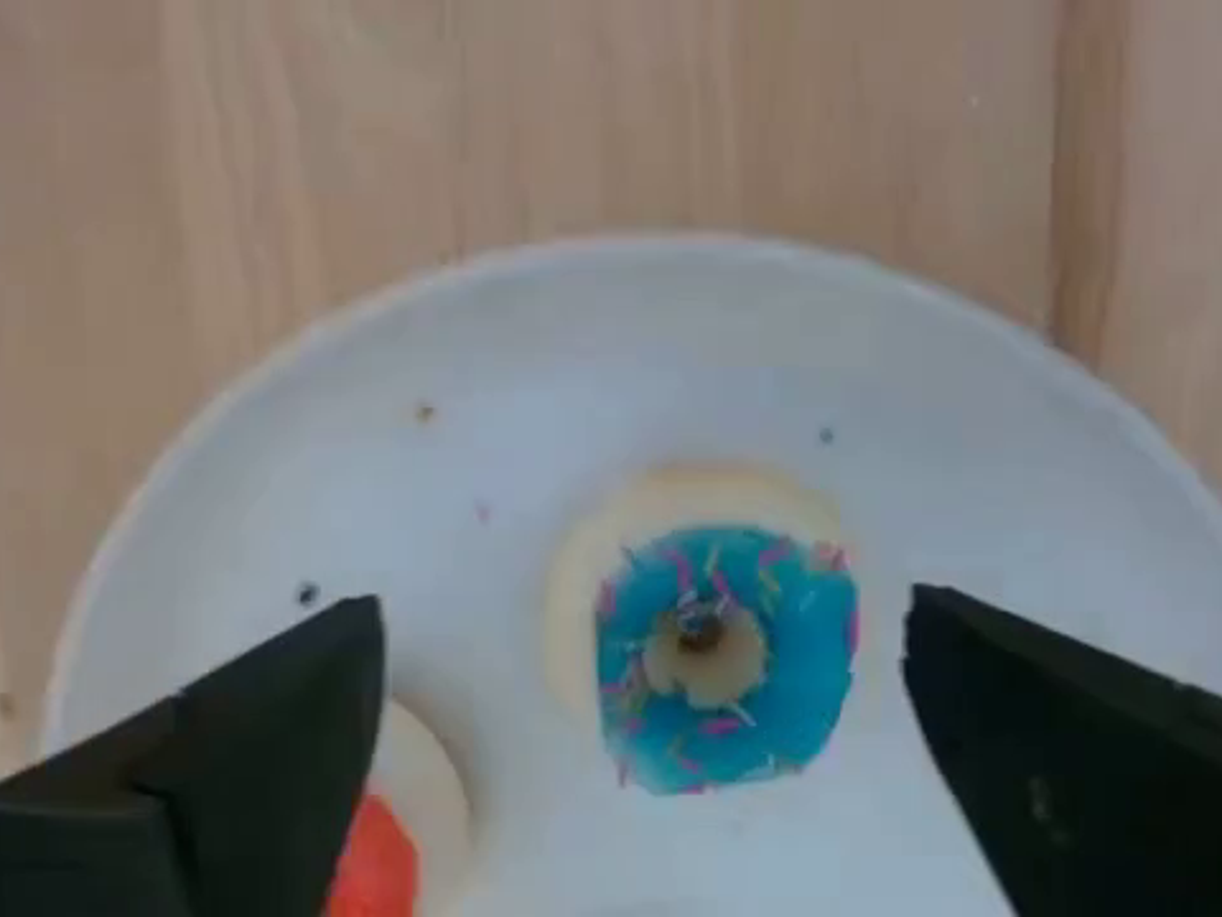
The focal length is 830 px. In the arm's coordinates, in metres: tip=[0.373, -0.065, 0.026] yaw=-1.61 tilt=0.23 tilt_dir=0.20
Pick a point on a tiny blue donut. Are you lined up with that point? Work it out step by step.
Tiny blue donut: pixel (726, 648)
Spot straight below the gripper: (635, 589)
Error right in the picture ≈ 0.013 m
Error up in the picture ≈ -0.009 m
Picture right, in the arm's axes = (cos(yaw), sin(yaw)) = (cos(-1.61), sin(-1.61)) = (-0.039, -0.999)
Picture up, in the arm's axes = (-sin(yaw), cos(yaw)) = (0.999, -0.039)
Move = error right * picture right + error up * picture up = 0.013 * (-0.039, -0.999) + (-0.009) * (0.999, -0.039) = (-0.009, -0.013) m
New position = tip + move = (0.373, -0.065) + (-0.009, -0.013) = (0.364, -0.078) m
Distance to move = sqrt((-0.009)^2 + (-0.013)^2) = 0.016 m
Lined up (within 0.02 m)? 0.016 < 0.02, so yes
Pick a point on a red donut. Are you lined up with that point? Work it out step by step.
Red donut: pixel (370, 862)
Spot straight below the gripper: (635, 589)
Error right in the picture ≈ -0.041 m
Error up in the picture ≈ -0.044 m
Picture right, in the arm's axes = (cos(yaw), sin(yaw)) = (cos(-1.61), sin(-1.61)) = (-0.039, -0.999)
Picture up, in the arm's axes = (-sin(yaw), cos(yaw)) = (0.999, -0.039)
Move = error right * picture right + error up * picture up = -0.041 * (-0.039, -0.999) + (-0.044) * (0.999, -0.039) = (-0.042, 0.043) m
New position = tip + move = (0.373, -0.065) + (-0.042, 0.043) = (0.331, -0.022) m
Distance to move = sqrt((-0.042)^2 + 0.043^2) = 0.060 m
Lined up (within 0.02 m)? 0.060 >= 0.02, so no
